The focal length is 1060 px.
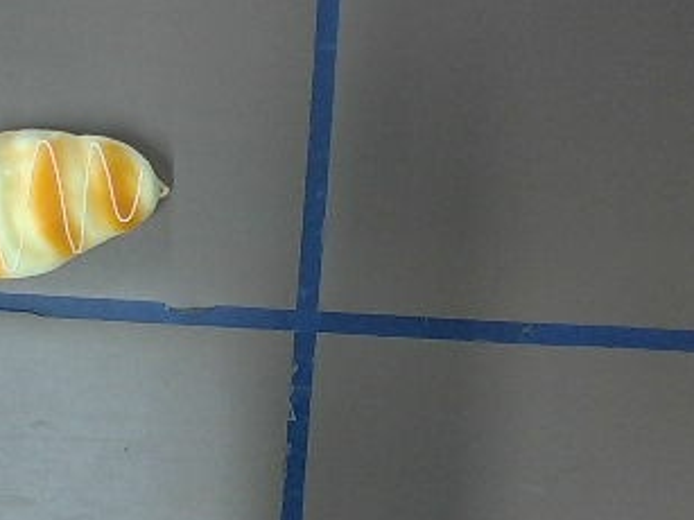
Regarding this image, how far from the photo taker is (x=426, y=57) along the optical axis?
1.551 ft

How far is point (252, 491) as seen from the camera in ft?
1.583

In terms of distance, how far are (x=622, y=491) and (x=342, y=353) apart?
0.147 metres

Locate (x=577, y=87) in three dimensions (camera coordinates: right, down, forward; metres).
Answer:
(0.100, -0.075, 0.481)

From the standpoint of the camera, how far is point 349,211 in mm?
475

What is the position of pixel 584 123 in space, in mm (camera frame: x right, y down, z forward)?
(103, -60, 483)

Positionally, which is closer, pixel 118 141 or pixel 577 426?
pixel 118 141

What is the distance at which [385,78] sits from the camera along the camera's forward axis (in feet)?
1.547

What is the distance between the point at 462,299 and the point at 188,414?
134 millimetres

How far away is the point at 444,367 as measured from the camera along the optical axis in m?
0.487

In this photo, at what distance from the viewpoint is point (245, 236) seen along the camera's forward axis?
0.471 m

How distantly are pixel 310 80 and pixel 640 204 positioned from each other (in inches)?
6.19

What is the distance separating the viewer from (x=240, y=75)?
0.464m

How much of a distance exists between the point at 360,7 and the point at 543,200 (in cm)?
11.7

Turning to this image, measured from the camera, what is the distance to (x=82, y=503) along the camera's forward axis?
47.4 cm

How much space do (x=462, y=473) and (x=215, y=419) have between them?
0.117 m

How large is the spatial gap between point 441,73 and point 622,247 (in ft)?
0.370

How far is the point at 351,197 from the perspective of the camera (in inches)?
18.69

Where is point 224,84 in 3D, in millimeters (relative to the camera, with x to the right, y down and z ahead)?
(-53, -76, 464)

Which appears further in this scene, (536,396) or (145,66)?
(536,396)

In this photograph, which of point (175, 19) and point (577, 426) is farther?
point (577, 426)
